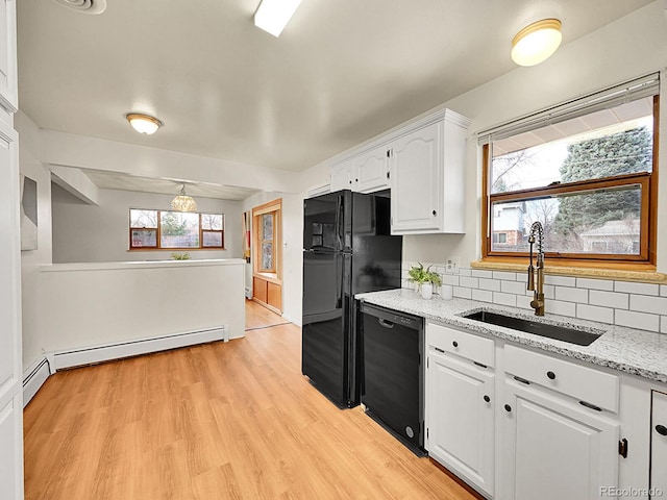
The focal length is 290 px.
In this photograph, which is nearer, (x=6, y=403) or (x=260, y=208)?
(x=6, y=403)

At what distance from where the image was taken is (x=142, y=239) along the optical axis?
6082 millimetres

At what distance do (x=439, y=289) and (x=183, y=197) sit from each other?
4.40 metres

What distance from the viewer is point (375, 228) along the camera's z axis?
8.36 ft

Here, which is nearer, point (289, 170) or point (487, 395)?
point (487, 395)

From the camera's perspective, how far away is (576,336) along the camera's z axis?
1.53 metres

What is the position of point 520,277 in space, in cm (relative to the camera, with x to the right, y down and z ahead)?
(121, 18, 187)

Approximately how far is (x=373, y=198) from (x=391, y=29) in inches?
48.0

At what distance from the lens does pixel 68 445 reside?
6.32 feet

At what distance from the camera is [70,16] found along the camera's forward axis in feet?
4.88

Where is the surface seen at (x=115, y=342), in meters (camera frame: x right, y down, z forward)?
(-2.54, 1.07, 3.36)

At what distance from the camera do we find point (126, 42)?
5.51 feet

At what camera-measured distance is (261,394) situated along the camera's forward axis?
260 cm

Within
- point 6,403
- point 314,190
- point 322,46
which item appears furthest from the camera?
point 314,190

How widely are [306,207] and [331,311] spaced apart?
3.36 ft

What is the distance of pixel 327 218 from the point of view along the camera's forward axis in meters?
2.49

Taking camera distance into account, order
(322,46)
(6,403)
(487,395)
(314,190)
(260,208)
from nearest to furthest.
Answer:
(6,403), (487,395), (322,46), (314,190), (260,208)

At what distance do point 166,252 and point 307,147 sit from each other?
4549mm

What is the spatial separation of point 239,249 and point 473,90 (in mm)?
6242

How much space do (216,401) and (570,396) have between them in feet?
8.08

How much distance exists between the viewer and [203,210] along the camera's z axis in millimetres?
6664

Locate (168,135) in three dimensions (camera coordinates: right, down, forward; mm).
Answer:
(-1764, -1219, 3086)

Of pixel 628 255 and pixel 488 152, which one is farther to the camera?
pixel 488 152
